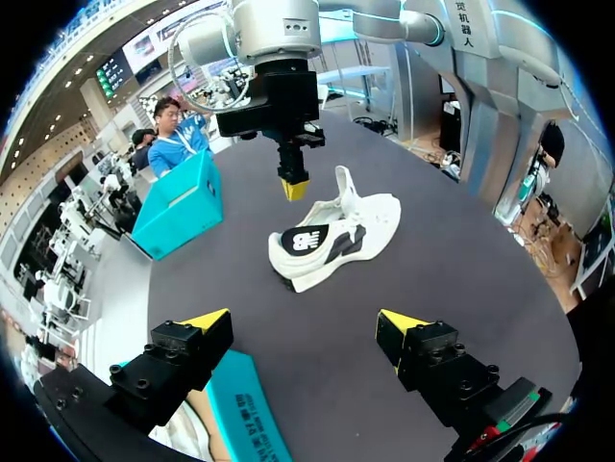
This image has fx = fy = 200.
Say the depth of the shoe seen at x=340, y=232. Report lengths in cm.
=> 33.5 centimeters.
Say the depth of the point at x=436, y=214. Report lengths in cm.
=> 40.6 centimeters.
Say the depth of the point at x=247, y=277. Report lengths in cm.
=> 44.0 centimeters.
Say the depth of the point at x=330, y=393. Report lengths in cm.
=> 25.4 centimeters.
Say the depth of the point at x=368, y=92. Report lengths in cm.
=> 255.2 centimeters.
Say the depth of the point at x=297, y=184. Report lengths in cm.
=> 26.2 centimeters.
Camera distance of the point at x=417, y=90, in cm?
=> 138.9 centimeters.
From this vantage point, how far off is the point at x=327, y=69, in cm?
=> 380.4 centimeters.
